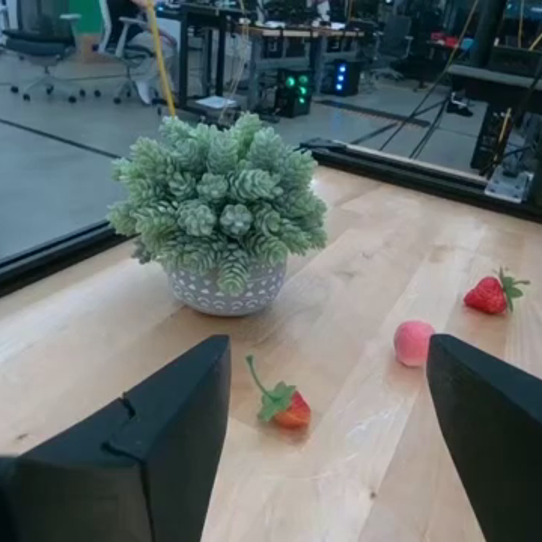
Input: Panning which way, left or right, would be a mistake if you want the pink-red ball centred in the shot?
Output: Left.
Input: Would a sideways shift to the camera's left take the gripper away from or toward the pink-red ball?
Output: Away from.
